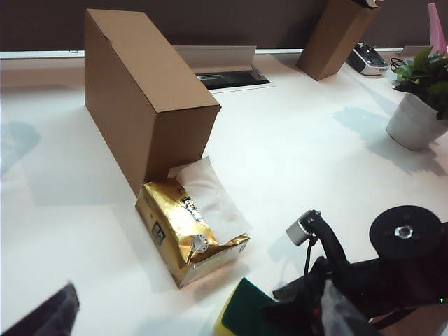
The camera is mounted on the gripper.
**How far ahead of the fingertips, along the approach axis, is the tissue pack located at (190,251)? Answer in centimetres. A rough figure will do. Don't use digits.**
Twenty-two centimetres.

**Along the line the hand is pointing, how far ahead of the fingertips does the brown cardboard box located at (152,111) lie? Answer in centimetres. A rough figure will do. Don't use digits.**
Twenty-eight centimetres.

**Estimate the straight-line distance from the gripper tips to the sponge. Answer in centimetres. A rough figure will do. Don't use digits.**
Thirty-one centimetres.

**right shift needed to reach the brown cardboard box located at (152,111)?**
No.

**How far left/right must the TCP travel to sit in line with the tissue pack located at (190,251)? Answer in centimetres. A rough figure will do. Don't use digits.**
Left four centimetres.

